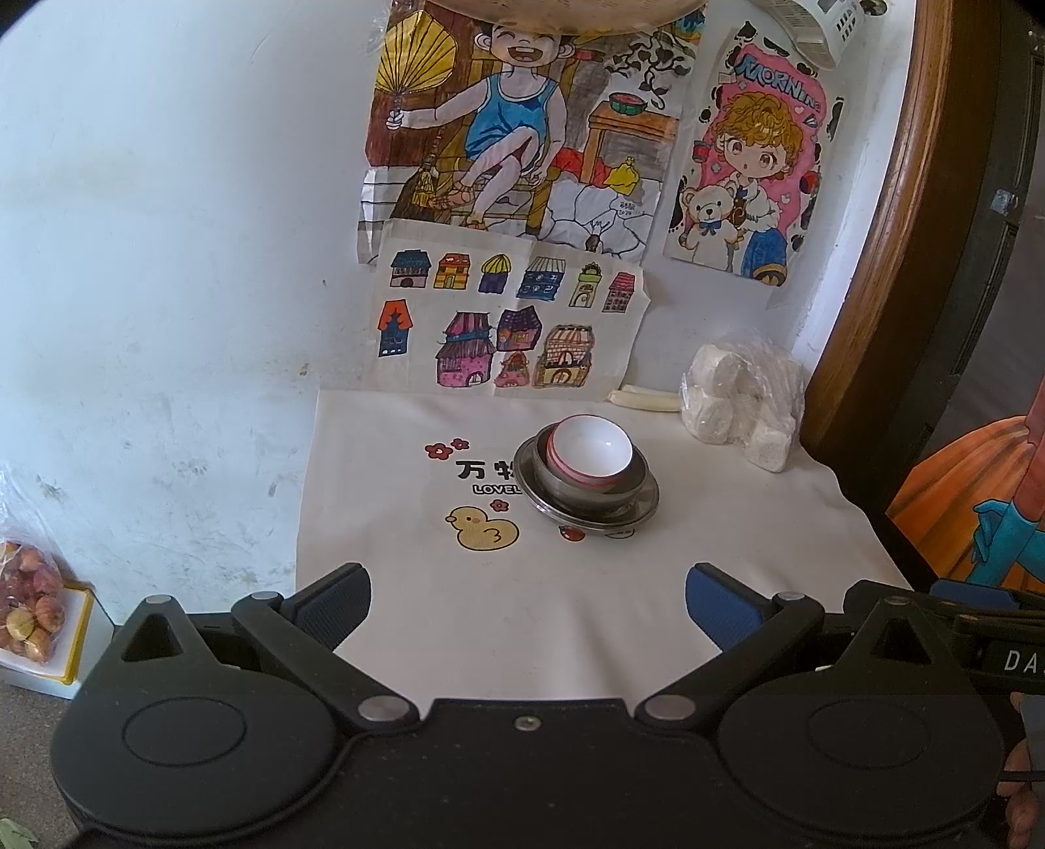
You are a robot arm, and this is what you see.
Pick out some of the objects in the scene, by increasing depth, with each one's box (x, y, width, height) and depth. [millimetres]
metal bowl: [533, 424, 116, 95]; 475 mm
cartoon boy poster: [359, 0, 345, 262]; 497 mm
white bowl: [548, 415, 85, 72]; 509 mm
metal plate: [513, 437, 147, 99]; 513 mm
colorful drawing of houses: [390, 249, 42, 39]; 550 mm
colorful drawing of houses: [433, 253, 37, 37]; 566 mm
pink cartoon poster: [665, 22, 178, 264]; 574 mm
colorful drawing of houses: [478, 254, 33, 41]; 582 mm
colorful drawing of houses: [378, 300, 35, 57]; 590 mm
colorful drawing of houses: [517, 257, 49, 45]; 603 mm
colorful drawing of houses: [569, 263, 33, 45]; 632 mm
colorful drawing of houses: [602, 272, 33, 41]; 639 mm
colorful drawing of houses: [497, 306, 45, 45]; 641 mm
colorful drawing of houses: [436, 312, 58, 76]; 646 mm
colorful drawing of houses: [494, 351, 35, 37]; 680 mm
colorful drawing of houses: [533, 325, 62, 63]; 687 mm

